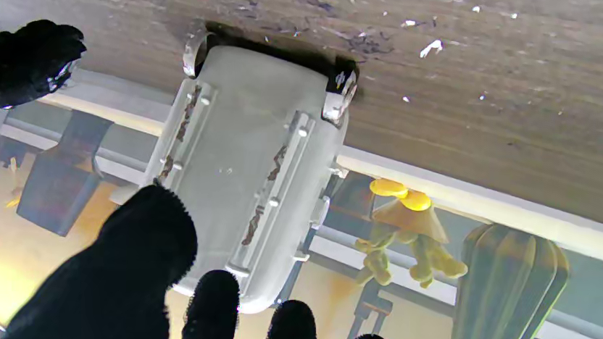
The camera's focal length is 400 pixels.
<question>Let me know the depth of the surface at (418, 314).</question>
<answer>about 0.519m</answer>
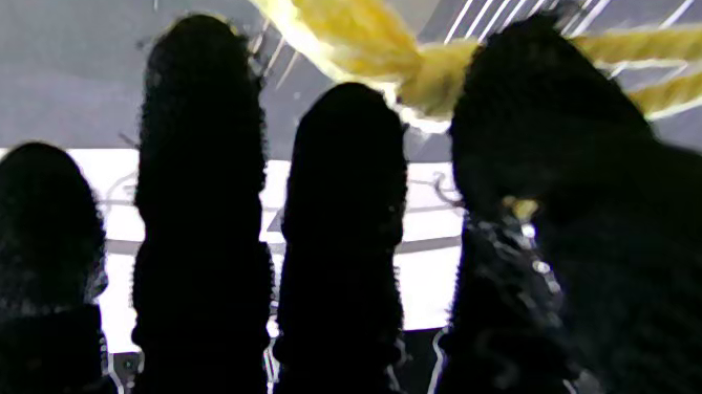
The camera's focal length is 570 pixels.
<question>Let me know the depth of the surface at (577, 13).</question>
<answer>about 0.337m</answer>
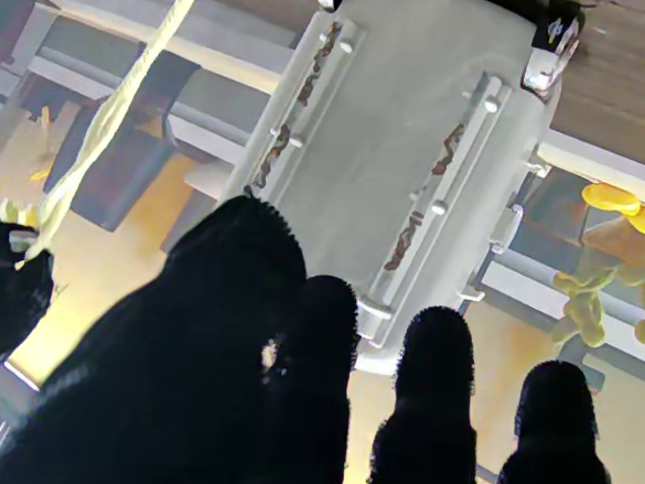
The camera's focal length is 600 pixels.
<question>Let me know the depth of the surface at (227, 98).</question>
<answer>about 0.804m</answer>
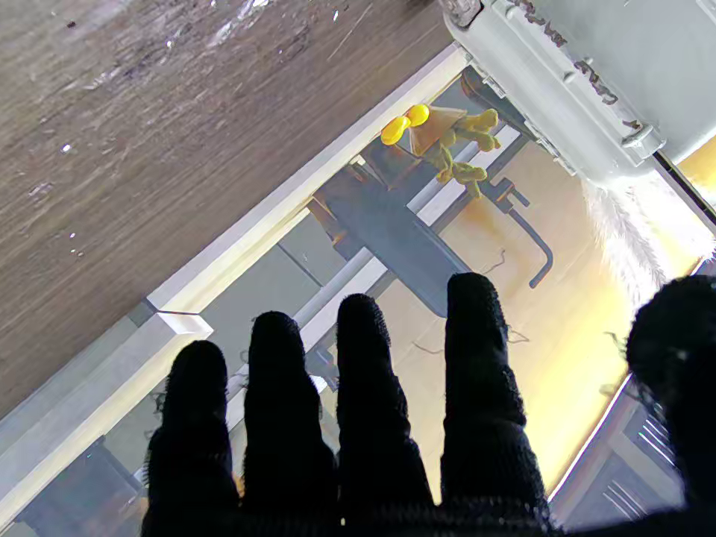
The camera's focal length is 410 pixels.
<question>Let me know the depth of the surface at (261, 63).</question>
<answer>about 0.298m</answer>
